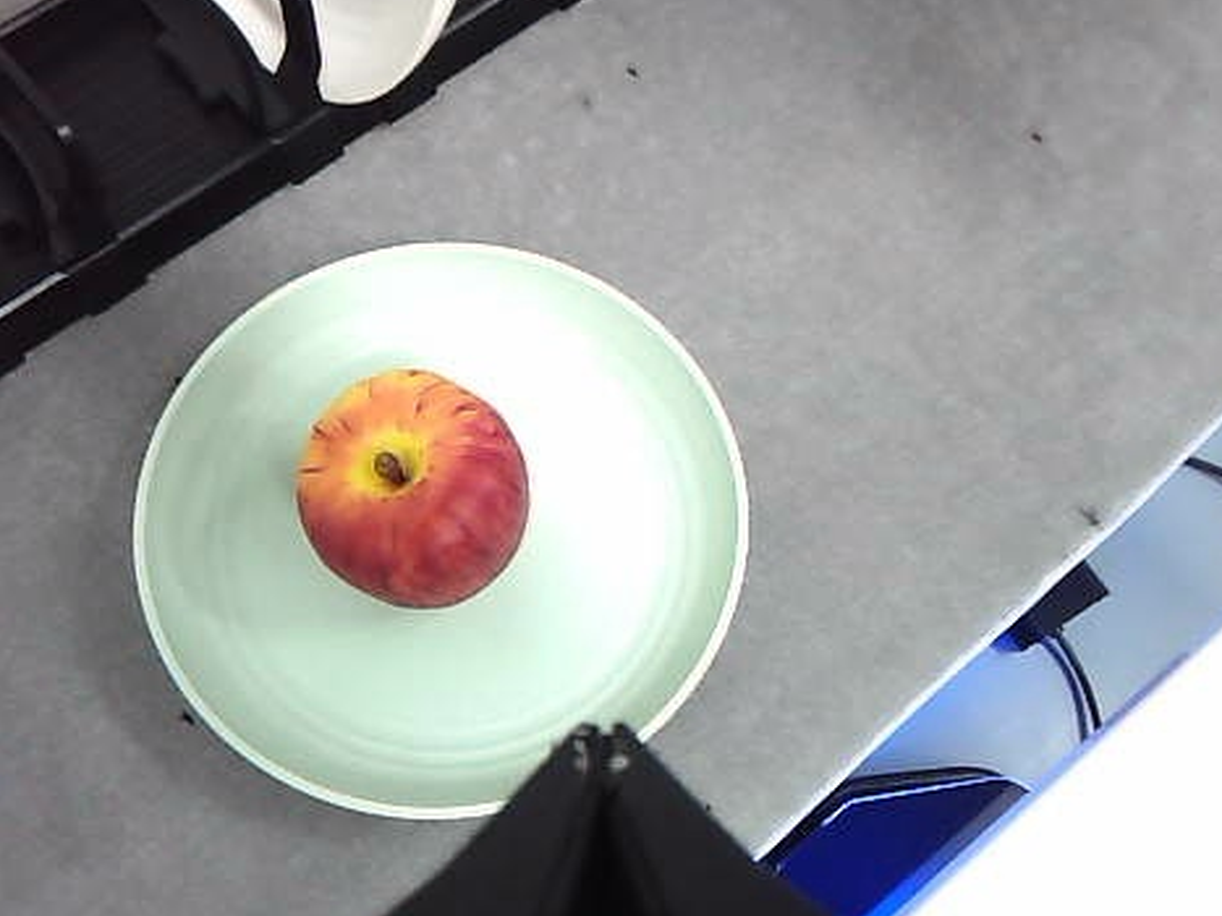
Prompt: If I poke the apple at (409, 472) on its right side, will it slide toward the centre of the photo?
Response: no

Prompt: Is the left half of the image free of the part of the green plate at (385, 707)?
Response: no

